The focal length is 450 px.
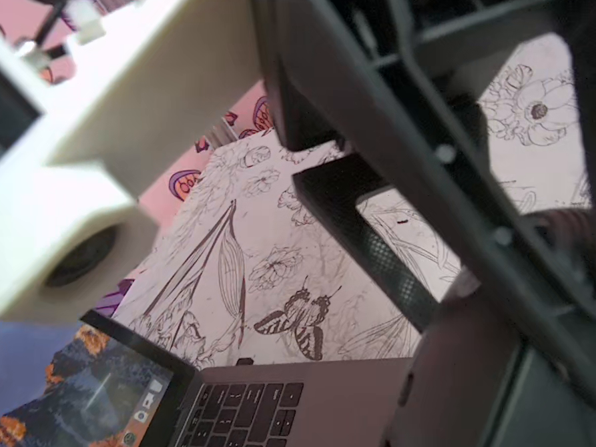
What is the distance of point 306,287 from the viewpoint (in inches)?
16.51

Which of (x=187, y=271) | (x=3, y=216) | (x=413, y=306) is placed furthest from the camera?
(x=187, y=271)

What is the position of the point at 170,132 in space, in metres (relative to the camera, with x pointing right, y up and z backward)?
(-0.029, 0.020, -0.109)

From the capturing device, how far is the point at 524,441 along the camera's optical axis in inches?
2.72

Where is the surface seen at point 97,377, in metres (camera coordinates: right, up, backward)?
(-0.147, -0.108, -0.361)

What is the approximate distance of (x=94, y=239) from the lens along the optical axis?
0.328 feet

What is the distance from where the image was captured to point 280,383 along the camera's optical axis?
343 mm

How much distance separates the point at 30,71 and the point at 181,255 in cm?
51.8

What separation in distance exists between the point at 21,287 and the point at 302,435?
0.250 m

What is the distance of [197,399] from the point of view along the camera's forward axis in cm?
38.7

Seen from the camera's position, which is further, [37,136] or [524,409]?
[37,136]

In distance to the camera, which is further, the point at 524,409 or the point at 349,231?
the point at 349,231

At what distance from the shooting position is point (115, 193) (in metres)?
0.098

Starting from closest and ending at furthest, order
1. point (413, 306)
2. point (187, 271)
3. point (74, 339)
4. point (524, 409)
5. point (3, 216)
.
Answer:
point (524, 409) → point (3, 216) → point (413, 306) → point (74, 339) → point (187, 271)

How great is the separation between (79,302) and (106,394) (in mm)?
284

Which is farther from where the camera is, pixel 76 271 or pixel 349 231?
pixel 349 231

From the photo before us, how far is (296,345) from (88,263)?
0.288 metres

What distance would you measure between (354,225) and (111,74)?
2.99 inches

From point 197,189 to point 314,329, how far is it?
406 millimetres

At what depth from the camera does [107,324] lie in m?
0.379

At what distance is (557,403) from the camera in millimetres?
69

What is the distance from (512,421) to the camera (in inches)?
2.73

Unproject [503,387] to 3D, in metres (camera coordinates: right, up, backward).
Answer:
(0.035, -0.026, -0.071)
